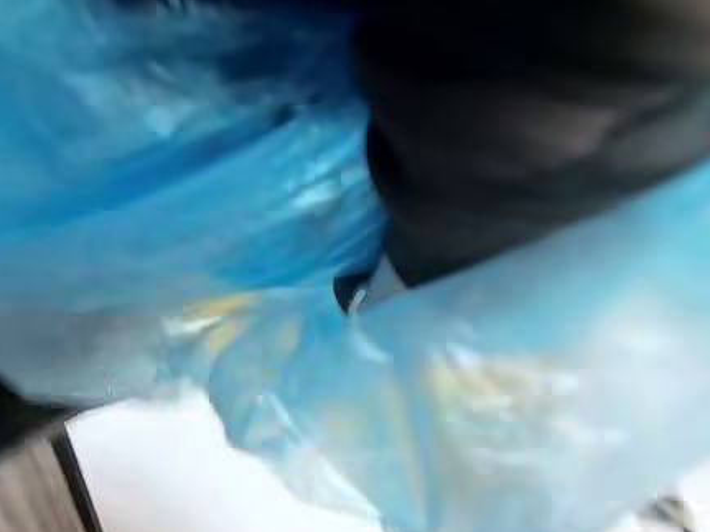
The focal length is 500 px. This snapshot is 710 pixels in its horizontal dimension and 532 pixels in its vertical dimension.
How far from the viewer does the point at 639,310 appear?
0.077m

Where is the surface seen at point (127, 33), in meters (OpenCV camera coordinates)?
(-0.039, -0.039, 0.087)

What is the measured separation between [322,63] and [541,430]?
0.071m

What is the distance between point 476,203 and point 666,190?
0.088 ft

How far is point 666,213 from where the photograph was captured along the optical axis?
7.2 cm

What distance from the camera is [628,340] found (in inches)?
3.09

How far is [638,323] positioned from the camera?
78mm

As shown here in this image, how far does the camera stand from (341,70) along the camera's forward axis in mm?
85

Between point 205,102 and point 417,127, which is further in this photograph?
point 205,102

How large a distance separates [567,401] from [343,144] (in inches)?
2.25

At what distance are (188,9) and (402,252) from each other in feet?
0.173

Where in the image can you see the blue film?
(117, 226)

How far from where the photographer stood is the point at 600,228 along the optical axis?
0.072 m

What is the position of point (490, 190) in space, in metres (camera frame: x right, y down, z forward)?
(0.017, -0.009, 0.063)

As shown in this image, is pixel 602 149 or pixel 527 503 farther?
pixel 527 503

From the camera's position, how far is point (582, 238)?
0.240 ft

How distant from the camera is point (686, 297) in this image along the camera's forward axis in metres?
0.077
